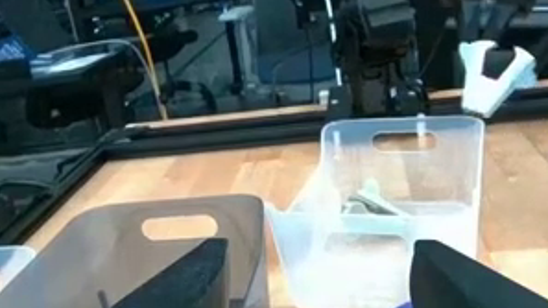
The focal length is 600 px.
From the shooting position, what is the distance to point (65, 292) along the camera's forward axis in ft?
1.369

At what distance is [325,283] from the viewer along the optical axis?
44.0cm

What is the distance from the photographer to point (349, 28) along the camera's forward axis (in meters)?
0.696

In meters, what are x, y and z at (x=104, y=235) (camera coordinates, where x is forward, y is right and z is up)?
(0.458, -0.131, -0.063)

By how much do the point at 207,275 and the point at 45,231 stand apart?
59.2 cm

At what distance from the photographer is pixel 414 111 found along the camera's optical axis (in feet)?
2.416

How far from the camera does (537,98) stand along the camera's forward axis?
0.811 m

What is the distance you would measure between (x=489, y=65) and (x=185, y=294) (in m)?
0.446

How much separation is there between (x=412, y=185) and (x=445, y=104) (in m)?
0.275

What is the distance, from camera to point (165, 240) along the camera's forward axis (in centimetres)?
47.7

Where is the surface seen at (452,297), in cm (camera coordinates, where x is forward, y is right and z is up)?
(8.6, 2.6, -2.1)

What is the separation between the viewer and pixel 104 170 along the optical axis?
0.799 meters

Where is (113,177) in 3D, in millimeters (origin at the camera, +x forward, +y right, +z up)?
(769, -208, -31)

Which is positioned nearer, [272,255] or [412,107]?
[272,255]

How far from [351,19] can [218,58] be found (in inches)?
111.91

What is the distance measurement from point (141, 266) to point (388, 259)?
19.6cm

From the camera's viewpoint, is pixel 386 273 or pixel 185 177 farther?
pixel 185 177

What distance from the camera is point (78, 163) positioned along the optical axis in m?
0.782

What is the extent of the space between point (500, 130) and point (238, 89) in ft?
9.216

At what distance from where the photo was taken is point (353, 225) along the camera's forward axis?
413 millimetres
